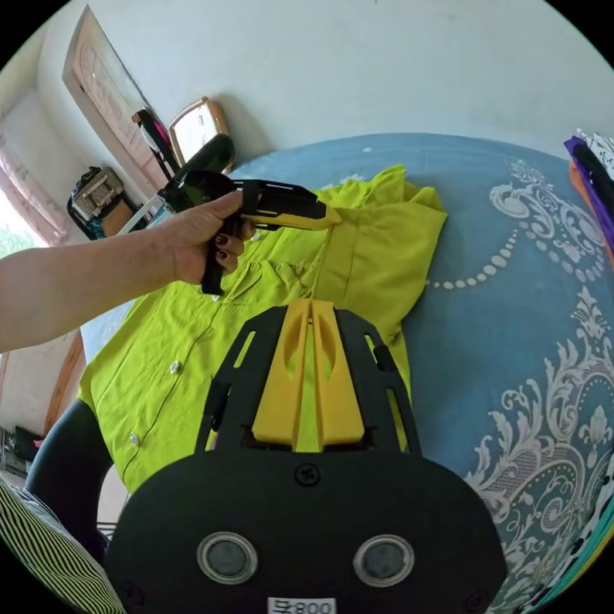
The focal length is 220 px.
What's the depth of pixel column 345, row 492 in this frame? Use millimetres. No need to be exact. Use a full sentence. The camera's distance to pixel column 345, row 492 comes out to 40 millimeters.
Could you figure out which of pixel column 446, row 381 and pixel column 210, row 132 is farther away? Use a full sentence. Between pixel column 446, row 381 and pixel column 210, row 132, the greater distance from the camera belongs to pixel column 210, row 132.
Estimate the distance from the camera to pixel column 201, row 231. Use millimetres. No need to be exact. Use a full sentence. The estimated depth of pixel column 201, row 231 from the camera is 173 millimeters.
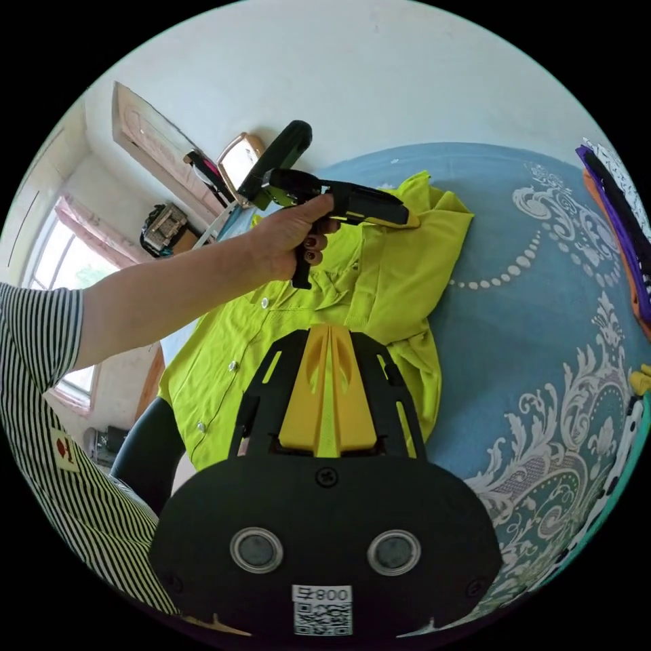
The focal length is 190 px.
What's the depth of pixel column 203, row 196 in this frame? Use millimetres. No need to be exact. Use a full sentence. The camera's distance to pixel column 203, row 196 comes out to 1363 millimeters.
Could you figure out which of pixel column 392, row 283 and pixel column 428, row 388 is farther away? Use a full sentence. Between pixel column 392, row 283 and pixel column 428, row 388, the greater distance from the camera belongs to pixel column 392, row 283.
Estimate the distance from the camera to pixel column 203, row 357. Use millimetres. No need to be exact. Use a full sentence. The estimated depth of pixel column 203, row 357 from the camera is 404 millimeters.
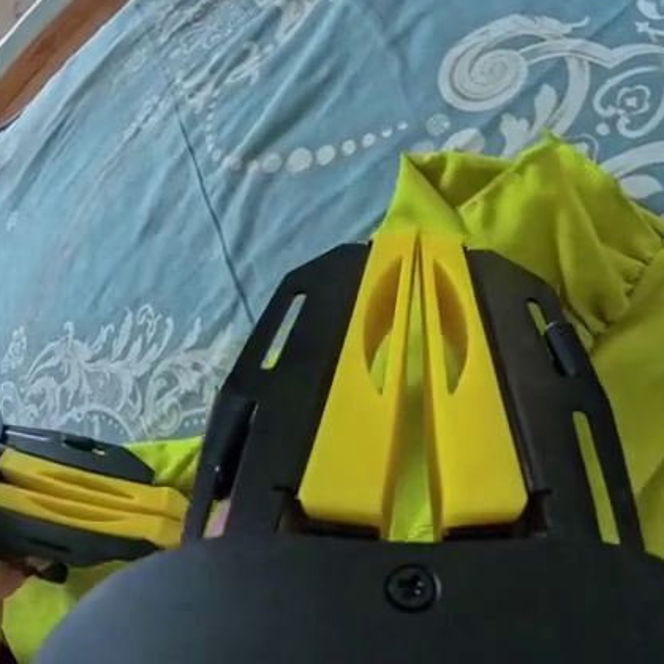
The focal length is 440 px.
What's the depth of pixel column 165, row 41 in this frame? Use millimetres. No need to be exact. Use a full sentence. The camera's distance to pixel column 165, row 41 comes out to 428 millimeters.
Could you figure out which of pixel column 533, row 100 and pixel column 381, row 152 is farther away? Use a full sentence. Between pixel column 533, row 100 and pixel column 381, row 152, the greater distance from the camera belongs to pixel column 381, row 152.
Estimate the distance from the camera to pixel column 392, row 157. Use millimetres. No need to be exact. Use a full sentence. The estimated depth of pixel column 392, row 157 from the camera is 267 millimeters.
